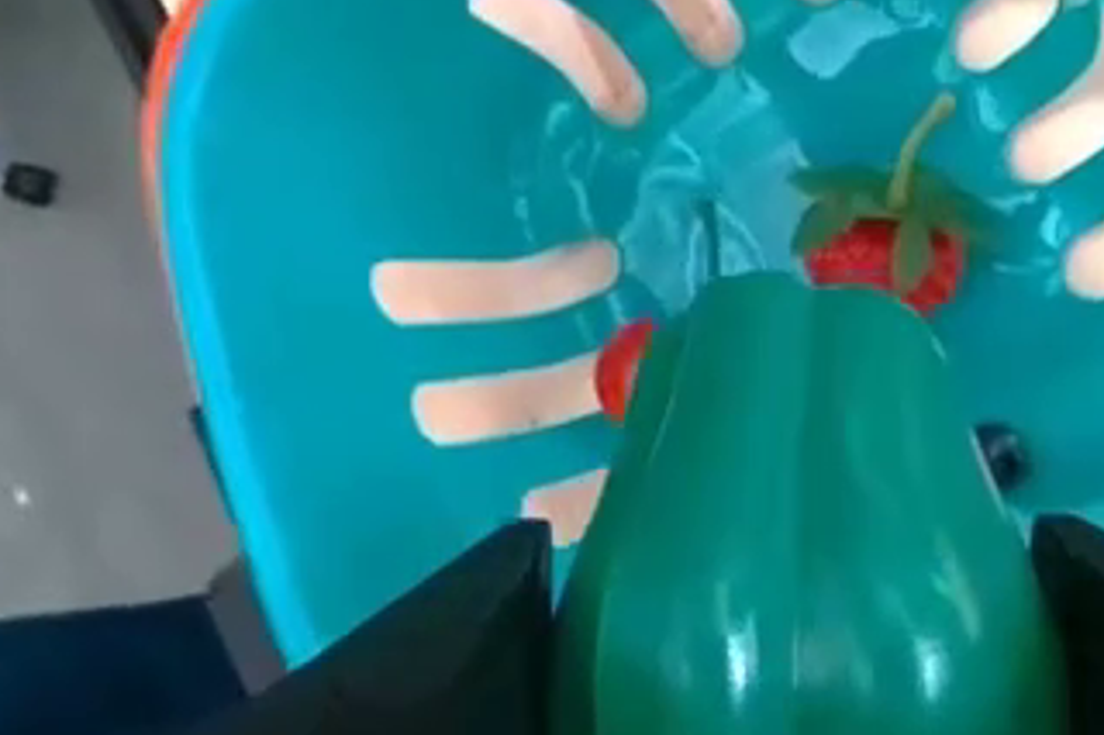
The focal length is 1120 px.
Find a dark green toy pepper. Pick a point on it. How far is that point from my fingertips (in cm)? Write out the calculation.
Where the fingertips would meet: at (808, 566), depth ≈ 10.9 cm
Dark green toy pepper: at (802, 581), depth ≈ 8.6 cm
Ahead = object depth − fingertip depth = 8.6 − 10.9 = -2.3 cm
Right of the fingertips ≈ -0.3 cm
Down from the fingertips ≈ -0.3 cm
Straight-line distance = √(ahead² + right² + down²) = √((-2.3)² + (-0.3)² + (-0.3)²) = 2.3 cm
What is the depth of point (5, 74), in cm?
153.0
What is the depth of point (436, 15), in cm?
22.0
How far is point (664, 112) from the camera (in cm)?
26.0
